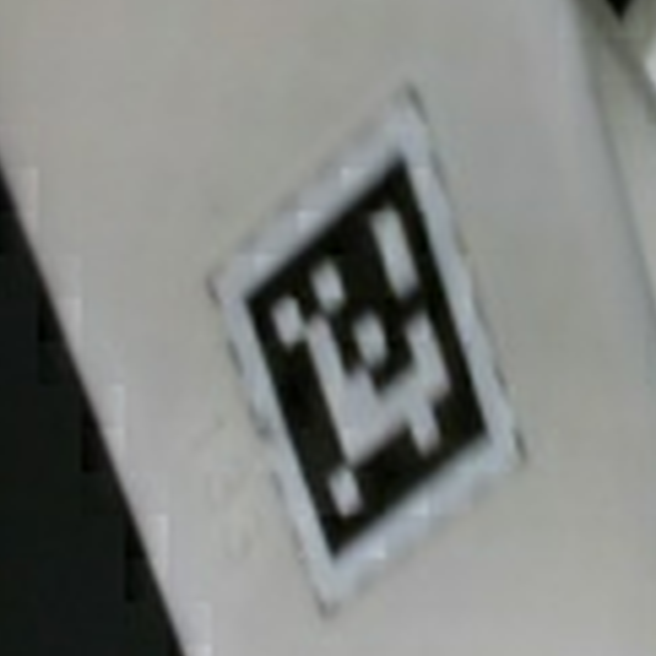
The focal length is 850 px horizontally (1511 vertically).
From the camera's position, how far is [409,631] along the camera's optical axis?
9.8 cm

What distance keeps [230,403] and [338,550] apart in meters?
0.015

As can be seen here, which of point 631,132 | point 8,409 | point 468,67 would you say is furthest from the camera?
point 8,409

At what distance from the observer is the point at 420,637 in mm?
98

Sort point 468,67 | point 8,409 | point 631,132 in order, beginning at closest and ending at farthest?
point 468,67 → point 631,132 → point 8,409

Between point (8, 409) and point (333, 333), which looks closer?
point (333, 333)

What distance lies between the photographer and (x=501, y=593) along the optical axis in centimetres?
9.6

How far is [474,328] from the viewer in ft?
0.298

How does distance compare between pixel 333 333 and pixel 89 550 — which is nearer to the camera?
pixel 333 333

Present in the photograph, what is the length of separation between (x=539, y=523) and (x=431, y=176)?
0.084 feet

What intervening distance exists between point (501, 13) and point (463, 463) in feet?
0.092

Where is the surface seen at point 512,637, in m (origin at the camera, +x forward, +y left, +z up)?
(0.097, -0.021, -0.020)

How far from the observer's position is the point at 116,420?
0.315ft

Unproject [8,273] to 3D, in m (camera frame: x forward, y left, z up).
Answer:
(0.278, 0.100, 0.010)

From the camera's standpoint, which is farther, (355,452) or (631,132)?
(631,132)

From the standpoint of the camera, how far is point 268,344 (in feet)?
0.305

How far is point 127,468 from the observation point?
0.097 meters

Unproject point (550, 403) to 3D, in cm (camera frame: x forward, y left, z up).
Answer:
(9.2, -2.4, -0.5)

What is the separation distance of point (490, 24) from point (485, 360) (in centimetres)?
2.0

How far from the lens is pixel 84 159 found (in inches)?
3.58

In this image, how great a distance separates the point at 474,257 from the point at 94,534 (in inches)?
9.16

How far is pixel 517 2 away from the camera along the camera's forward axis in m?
0.084
